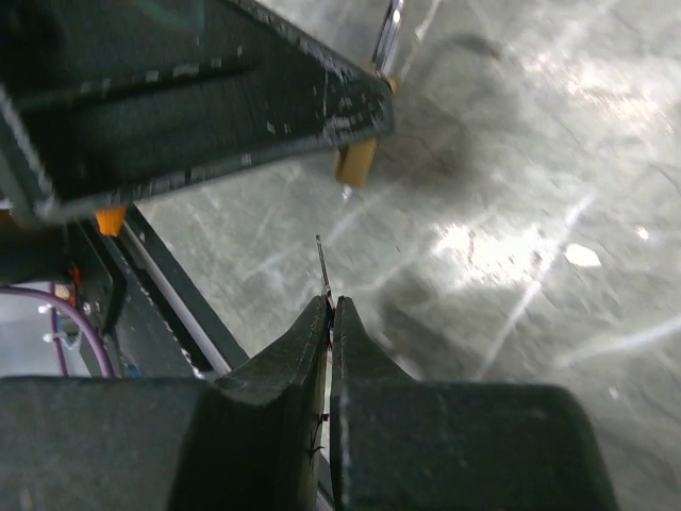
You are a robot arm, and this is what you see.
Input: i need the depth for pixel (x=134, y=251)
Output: about 31.2 centimeters
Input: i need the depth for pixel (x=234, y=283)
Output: about 22.5 centimeters
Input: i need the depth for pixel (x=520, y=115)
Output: about 12.5 centimeters
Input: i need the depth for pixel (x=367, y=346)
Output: about 9.7 centimeters
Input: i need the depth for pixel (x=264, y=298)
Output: about 20.9 centimeters
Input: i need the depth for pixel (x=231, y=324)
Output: about 22.8 centimeters
